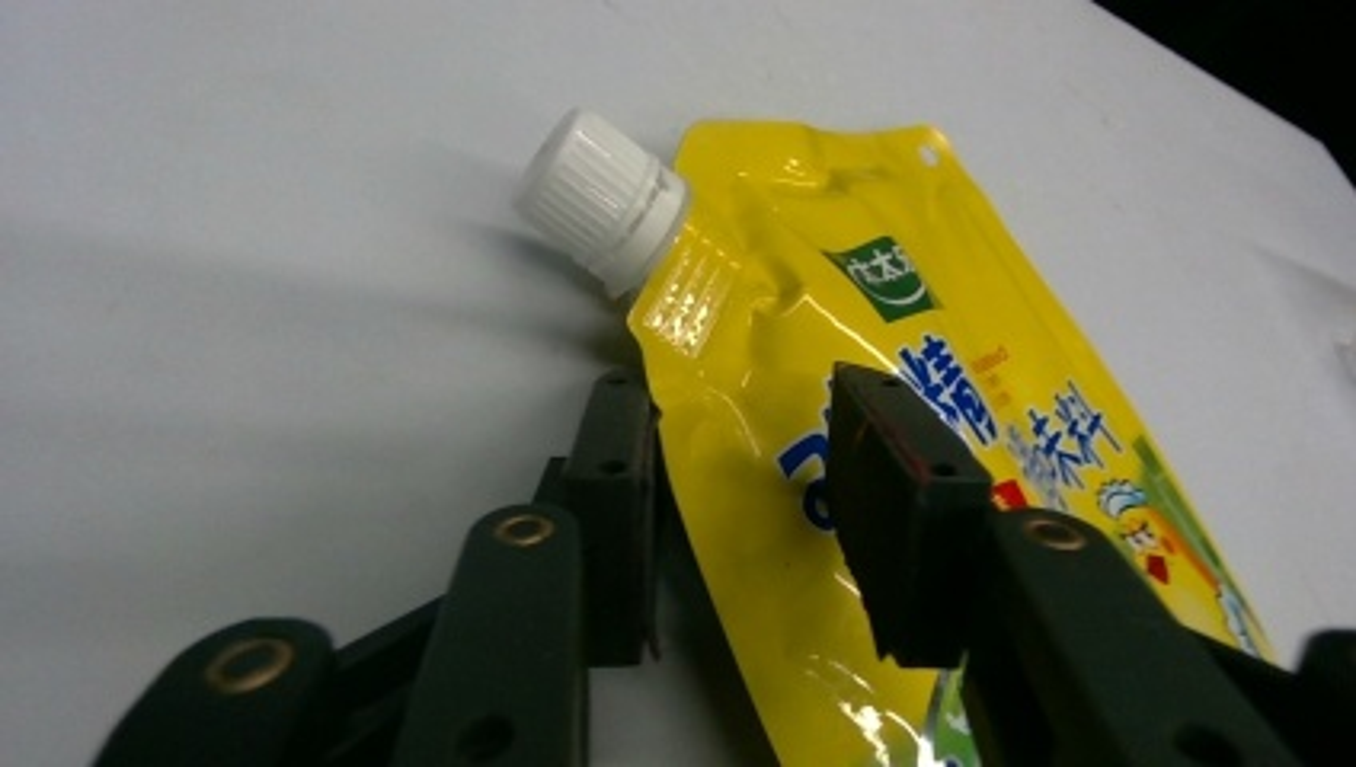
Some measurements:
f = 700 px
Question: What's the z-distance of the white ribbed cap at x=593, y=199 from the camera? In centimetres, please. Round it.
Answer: 9 cm

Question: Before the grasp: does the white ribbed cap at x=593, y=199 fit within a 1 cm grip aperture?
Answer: Nope

